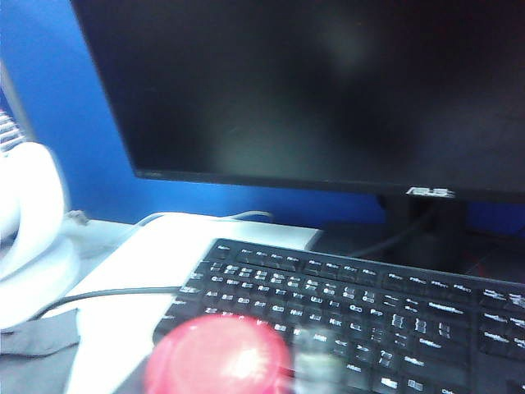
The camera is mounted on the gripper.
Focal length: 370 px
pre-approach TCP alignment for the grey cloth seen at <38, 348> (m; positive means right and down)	-0.225, +0.246
